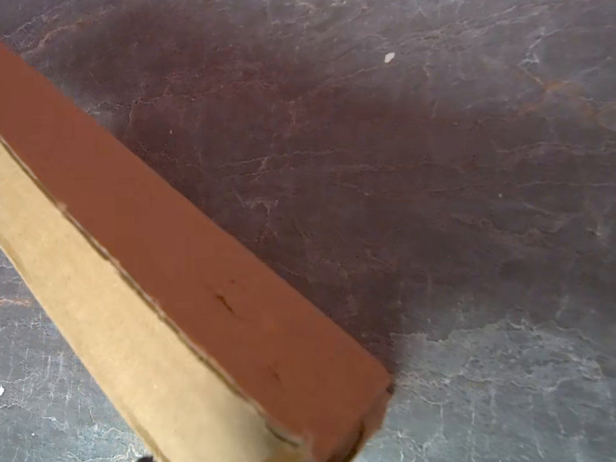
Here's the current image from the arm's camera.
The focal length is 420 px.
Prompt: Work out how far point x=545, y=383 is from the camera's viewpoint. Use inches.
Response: around 9.9 in

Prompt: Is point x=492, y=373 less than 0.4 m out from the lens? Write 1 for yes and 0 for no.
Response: 1

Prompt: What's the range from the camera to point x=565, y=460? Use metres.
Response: around 0.243 m

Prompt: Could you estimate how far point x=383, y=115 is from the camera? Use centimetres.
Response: around 30.4 cm

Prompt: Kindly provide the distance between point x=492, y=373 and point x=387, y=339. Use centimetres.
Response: around 5.4 cm

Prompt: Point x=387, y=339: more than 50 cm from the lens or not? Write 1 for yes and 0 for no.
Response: 0

